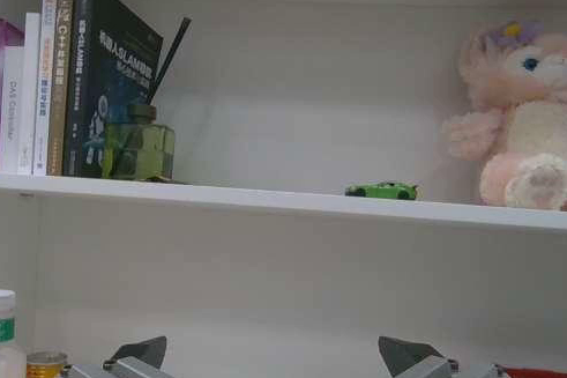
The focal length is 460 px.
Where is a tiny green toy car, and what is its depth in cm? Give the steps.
Pixel: (395, 191)
Opposite edges: (348, 187), (417, 192)
Span in the image = sqrt((417 - 348)**2 + (192 - 187)**2) = 69 px
Real span ~ 7.9 cm
Depth = focal length * real span / span in the image = 460 * 7.9 / 69 = 52.7 cm
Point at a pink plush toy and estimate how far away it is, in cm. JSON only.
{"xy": [534, 83], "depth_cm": 58.2}
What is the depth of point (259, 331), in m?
0.743
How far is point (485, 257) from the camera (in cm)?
70.7
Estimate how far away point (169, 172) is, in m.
0.654
